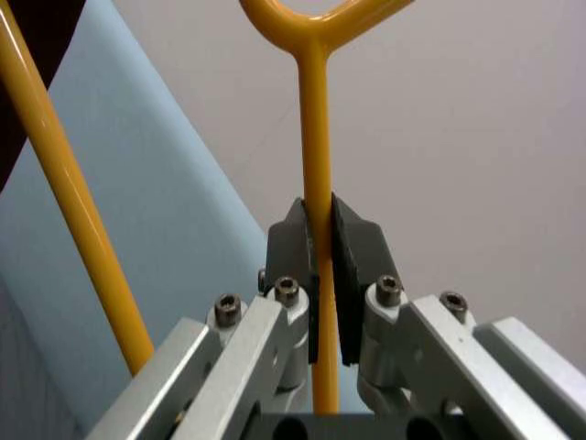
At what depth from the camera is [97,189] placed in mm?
553

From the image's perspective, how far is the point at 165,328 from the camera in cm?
50.2

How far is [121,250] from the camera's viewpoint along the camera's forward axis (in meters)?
0.531
